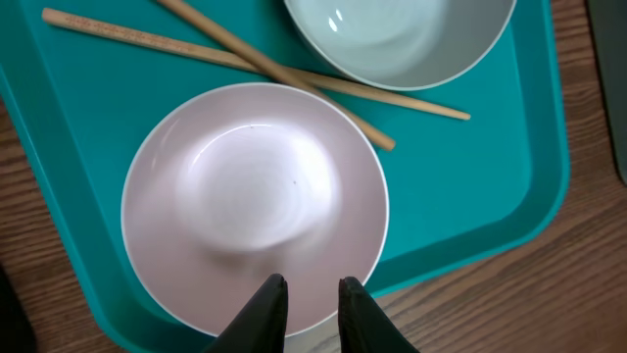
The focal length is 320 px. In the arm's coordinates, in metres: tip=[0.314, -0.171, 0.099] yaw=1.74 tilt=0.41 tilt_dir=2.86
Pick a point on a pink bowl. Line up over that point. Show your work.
Pink bowl: at (256, 192)
Spot straight below the gripper: (283, 221)
Offset right in the image ≈ -0.015 m
Offset up in the image ≈ 0.018 m
Image right, in the arm's axes = (cos(yaw), sin(yaw)) = (cos(1.74), sin(1.74)) = (-0.168, 0.986)
Image up, in the arm's axes = (-sin(yaw), cos(yaw)) = (-0.986, -0.168)
Move = offset right × image right + offset up × image up = -0.015 × (-0.168, 0.986) + 0.018 × (-0.986, -0.168) = (-0.015, -0.018) m
New position = tip + move = (0.314, -0.171) + (-0.015, -0.018) = (0.299, -0.189) m
Length of the move = √((-0.015)² + (-0.018)²) = 0.023 m
Already lined up (within 0.02 m)? 0.023 ≥ 0.02, so no
